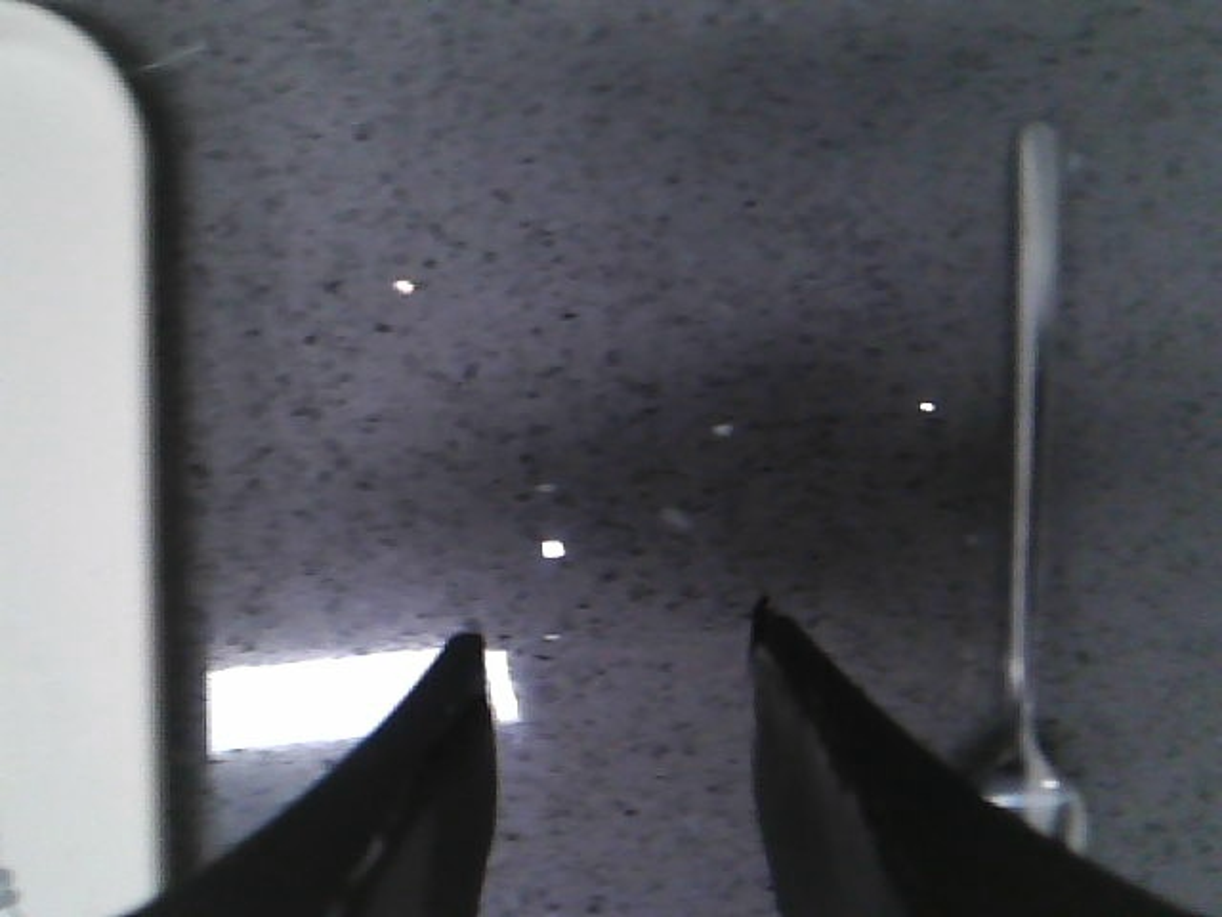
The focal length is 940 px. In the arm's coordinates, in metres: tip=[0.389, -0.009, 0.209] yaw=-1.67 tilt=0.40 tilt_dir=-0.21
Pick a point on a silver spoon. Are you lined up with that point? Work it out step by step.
Silver spoon: at (1028, 421)
Spot straight below the gripper: (606, 594)
Gap right in the image ≈ 0.097 m
Gap up in the image ≈ 0.037 m
Image right, in the arm's axes = (cos(yaw), sin(yaw)) = (cos(-1.67), sin(-1.67)) = (-0.099, -0.995)
Image up, in the arm's axes = (-sin(yaw), cos(yaw)) = (0.995, -0.099)
Move = gap right * image right + gap up * image up = 0.097 * (-0.099, -0.995) + 0.037 * (0.995, -0.099) = (0.027, -0.100) m
Target = tip + move = (0.389, -0.009) + (0.027, -0.100) = (0.416, -0.109) m
Distance to move = sqrt(0.027^2 + (-0.100)^2) = 0.104 m
Lined up (within 0.02 m)? 0.104 >= 0.02, so no
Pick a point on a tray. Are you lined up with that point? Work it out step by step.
Tray: at (67, 480)
Spot straight below the gripper: (606, 594)
Gap right in the image ≈ -0.115 m
Gap up in the image ≈ 0.029 m
Image right, in the arm's axes = (cos(yaw), sin(yaw)) = (cos(-1.67), sin(-1.67)) = (-0.099, -0.995)
Image up, in the arm's axes = (-sin(yaw), cos(yaw)) = (0.995, -0.099)
Move = gap right * image right + gap up * image up = -0.115 * (-0.099, -0.995) + 0.029 * (0.995, -0.099) = (0.040, 0.112) m
Target = tip + move = (0.389, -0.009) + (0.040, 0.112) = (0.429, 0.103) m
Distance to move = sqrt(0.040^2 + 0.112^2) = 0.119 m
Lined up (within 0.02 m)? 0.119 >= 0.02, so no
